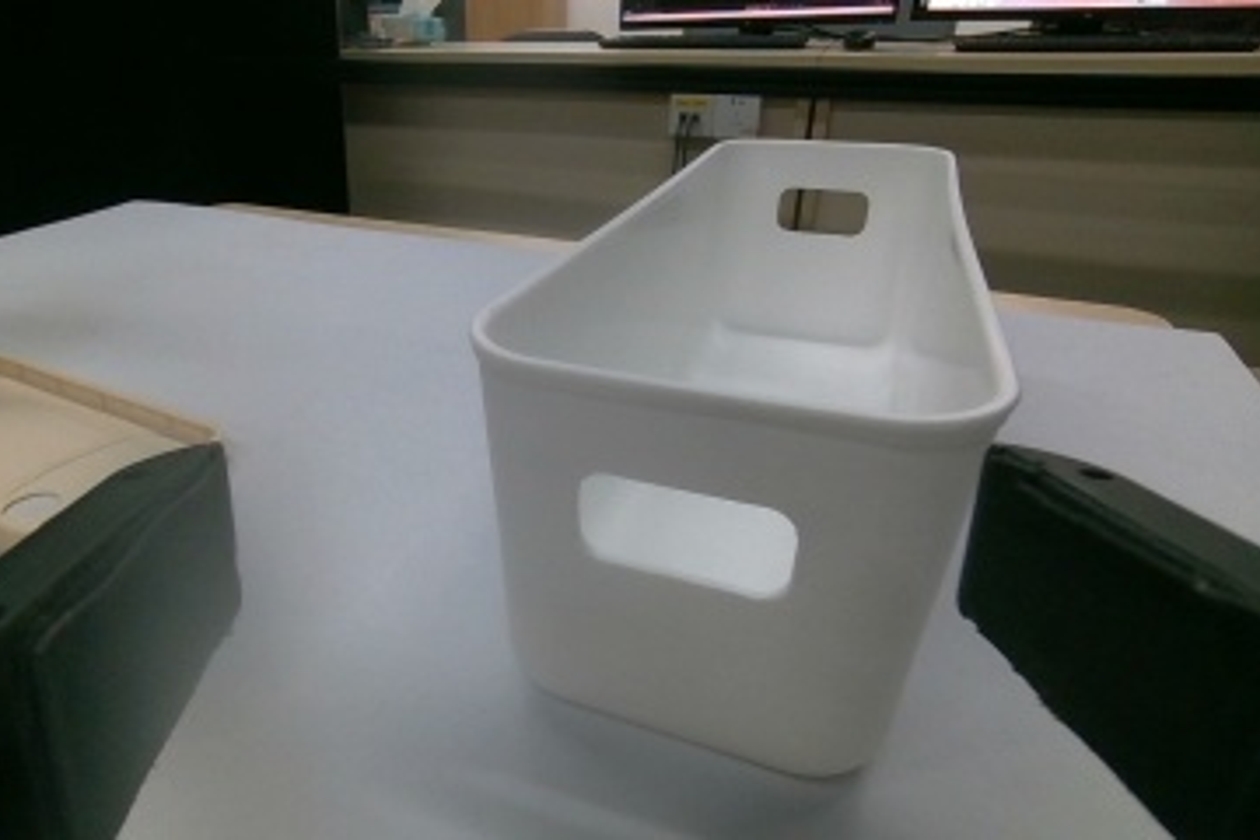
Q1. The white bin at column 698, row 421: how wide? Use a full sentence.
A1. The white bin at column 698, row 421 measures 91 millimeters across.

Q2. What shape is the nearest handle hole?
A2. Rounded rectangle

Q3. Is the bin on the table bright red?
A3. No, it's white

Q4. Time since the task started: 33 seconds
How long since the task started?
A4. 33 seconds

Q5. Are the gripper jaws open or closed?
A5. Open

